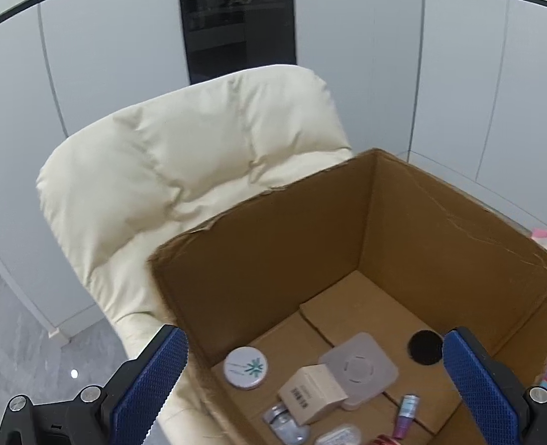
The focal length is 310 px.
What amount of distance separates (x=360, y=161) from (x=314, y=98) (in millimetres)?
215

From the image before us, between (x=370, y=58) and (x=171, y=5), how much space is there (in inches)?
31.74

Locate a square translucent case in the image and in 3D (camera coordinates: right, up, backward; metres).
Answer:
[358,367], at (0.097, -0.171, -0.322)

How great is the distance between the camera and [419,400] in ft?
0.981

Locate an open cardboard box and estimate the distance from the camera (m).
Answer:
(266,262), 0.331 m

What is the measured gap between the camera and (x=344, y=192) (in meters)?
0.353

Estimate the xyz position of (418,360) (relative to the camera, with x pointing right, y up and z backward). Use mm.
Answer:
(188, -182, -340)

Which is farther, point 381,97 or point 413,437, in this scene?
point 381,97

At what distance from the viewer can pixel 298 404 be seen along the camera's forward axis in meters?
0.284

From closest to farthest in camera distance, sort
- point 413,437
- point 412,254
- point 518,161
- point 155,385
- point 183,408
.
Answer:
point 155,385 → point 183,408 → point 413,437 → point 412,254 → point 518,161

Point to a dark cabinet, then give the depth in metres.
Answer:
(236, 3), 0.723 metres

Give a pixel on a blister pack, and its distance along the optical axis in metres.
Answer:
[336,440], 0.269 metres

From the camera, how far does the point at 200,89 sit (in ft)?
1.461

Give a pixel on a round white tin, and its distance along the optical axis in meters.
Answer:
[246,367], 0.350 meters

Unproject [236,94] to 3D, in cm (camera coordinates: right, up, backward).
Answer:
(-6.6, 20.9, -47.2)

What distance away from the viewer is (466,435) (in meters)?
0.172

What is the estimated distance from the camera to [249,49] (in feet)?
2.715

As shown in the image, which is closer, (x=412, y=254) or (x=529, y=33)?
(x=412, y=254)

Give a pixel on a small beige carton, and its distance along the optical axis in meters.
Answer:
(314, 391), 0.275 meters

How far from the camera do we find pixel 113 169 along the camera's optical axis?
0.361 metres

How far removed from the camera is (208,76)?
807mm

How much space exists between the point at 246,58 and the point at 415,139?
1066mm

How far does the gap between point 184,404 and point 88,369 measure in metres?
0.847
